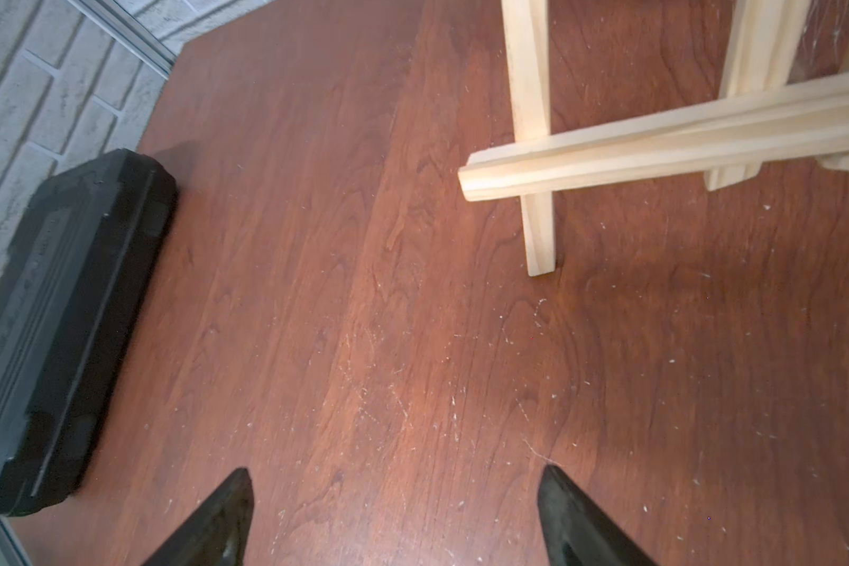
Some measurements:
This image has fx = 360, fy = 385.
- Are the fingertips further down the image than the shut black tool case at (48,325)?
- Yes
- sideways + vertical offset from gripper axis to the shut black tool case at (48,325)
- Left by 0.357 m / down by 0.106 m
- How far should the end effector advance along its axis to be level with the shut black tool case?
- Around 0.240 m
